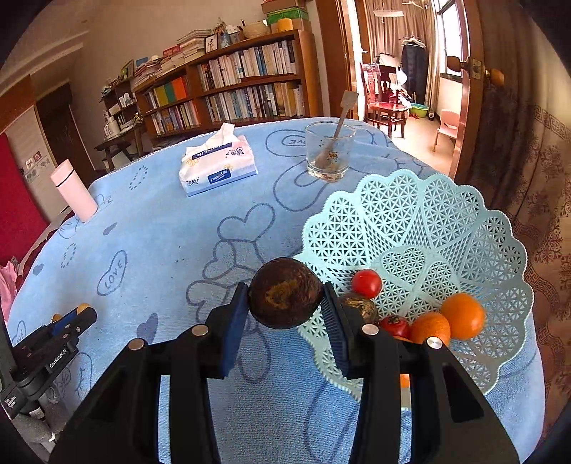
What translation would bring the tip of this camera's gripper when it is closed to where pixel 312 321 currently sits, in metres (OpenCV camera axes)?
(0.021, 0.027, 0.021)

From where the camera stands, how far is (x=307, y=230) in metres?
0.186

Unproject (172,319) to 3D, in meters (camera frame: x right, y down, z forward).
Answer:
(-0.114, 0.089, 0.196)

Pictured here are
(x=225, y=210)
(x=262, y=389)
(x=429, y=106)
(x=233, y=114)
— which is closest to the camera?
(x=262, y=389)

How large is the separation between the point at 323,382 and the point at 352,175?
275 mm

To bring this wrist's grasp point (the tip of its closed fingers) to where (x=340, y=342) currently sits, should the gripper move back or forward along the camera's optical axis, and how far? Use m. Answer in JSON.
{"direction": "back", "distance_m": 0.054}

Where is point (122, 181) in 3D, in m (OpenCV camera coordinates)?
(-0.412, -0.133, 0.442)

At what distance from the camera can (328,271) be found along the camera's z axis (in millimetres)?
190

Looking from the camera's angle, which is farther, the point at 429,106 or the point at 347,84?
the point at 429,106

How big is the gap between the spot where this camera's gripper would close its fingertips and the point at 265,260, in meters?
0.104

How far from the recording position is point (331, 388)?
0.135 meters

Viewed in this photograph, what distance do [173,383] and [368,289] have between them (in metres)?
0.158

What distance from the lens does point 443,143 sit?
2.143 metres

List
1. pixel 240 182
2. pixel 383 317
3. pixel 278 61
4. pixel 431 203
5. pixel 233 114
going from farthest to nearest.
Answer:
pixel 233 114 > pixel 278 61 > pixel 240 182 > pixel 431 203 > pixel 383 317

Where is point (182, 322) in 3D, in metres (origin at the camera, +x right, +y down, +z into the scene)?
(-0.101, 0.089, 0.192)

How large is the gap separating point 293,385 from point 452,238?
0.205 meters

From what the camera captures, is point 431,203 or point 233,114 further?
point 233,114

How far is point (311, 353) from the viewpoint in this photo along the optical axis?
6.26 inches

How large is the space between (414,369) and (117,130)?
2882 millimetres

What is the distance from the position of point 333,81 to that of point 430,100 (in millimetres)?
3495

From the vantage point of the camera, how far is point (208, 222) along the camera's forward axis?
0.286m

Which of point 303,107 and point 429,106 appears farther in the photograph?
point 429,106

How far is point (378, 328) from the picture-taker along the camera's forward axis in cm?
7.5

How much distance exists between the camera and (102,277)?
0.808ft

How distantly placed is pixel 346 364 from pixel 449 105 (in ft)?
13.871

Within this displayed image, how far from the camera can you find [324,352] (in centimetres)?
12.9

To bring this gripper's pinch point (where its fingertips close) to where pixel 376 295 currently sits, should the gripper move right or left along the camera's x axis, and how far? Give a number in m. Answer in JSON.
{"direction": "right", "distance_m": 0.079}
